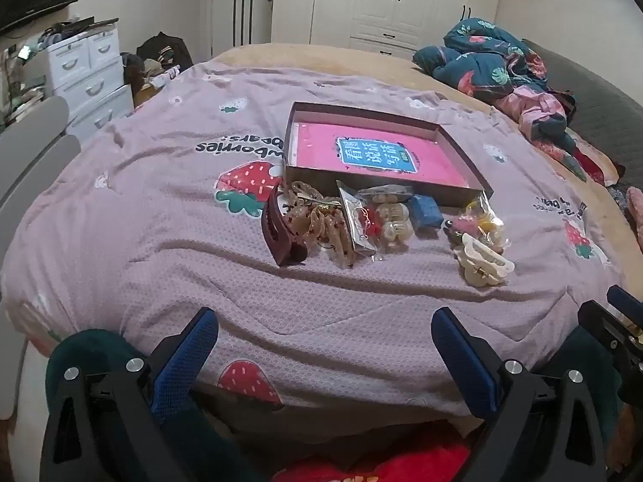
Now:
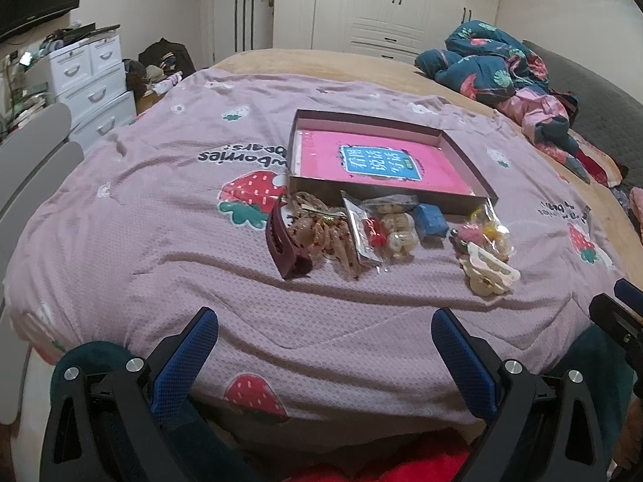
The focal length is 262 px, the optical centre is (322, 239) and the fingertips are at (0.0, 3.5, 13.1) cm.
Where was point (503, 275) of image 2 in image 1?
[498, 266]
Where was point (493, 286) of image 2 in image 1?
[487, 277]
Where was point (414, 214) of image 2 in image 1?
[409, 205]
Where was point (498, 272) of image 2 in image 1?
[493, 263]
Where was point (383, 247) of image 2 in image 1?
[378, 236]
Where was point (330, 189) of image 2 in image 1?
[326, 179]
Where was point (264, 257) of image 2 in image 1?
[259, 244]
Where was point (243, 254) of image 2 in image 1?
[238, 242]
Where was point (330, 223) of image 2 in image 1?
[325, 212]
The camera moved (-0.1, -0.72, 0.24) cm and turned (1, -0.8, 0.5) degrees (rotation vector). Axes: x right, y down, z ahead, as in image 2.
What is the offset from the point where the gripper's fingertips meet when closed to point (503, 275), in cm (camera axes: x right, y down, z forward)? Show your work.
In image 1: (498, 266)
Lens distortion: too large to triangulate
Depth ≈ 23.6 cm
Right of the camera ≈ 19.9 cm
Down from the camera ≈ 3.9 cm
Offset = (right, down, depth) − fingertips = (19.9, 3.9, 23.6) − (0.0, 3.5, 13.1) = (19.9, 0.4, 10.5) cm
Between the fingers? no
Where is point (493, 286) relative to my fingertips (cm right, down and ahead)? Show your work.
In image 1: (487, 277)
Lens distortion: too large to triangulate
Depth ≈ 23.9 cm
Right of the camera ≈ 18.7 cm
Down from the camera ≈ 5.1 cm
Offset = (right, down, depth) − fingertips = (18.7, 5.1, 23.9) − (0.0, 3.5, 13.1) = (18.7, 1.6, 10.8) cm
Between the fingers? no
